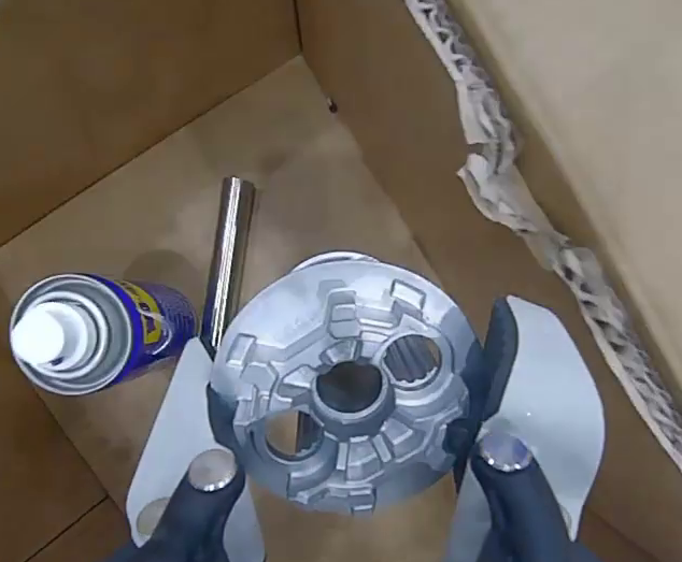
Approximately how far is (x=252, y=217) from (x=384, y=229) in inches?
2.83

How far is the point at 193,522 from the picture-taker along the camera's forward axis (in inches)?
3.15

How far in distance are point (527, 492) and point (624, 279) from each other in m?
0.074

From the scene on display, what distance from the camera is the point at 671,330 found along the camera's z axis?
0.423ft

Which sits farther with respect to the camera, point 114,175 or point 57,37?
point 114,175

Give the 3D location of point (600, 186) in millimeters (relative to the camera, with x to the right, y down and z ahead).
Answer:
(65, -23, 129)

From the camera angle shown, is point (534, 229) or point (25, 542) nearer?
point (534, 229)

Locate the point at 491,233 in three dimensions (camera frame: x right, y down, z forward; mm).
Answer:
(49, -14, 174)

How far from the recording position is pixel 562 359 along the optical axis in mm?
101

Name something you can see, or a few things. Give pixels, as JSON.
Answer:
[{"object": "metal disc", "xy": [341, 412]}]

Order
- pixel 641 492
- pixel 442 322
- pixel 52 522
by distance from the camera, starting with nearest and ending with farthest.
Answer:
pixel 442 322
pixel 641 492
pixel 52 522

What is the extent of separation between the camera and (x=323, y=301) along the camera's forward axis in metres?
0.116

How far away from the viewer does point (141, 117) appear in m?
0.257

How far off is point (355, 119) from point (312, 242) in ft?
0.225

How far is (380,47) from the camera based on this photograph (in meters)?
0.174

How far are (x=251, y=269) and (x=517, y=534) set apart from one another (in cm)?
23.1

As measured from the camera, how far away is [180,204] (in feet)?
0.948

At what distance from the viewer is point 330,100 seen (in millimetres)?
286
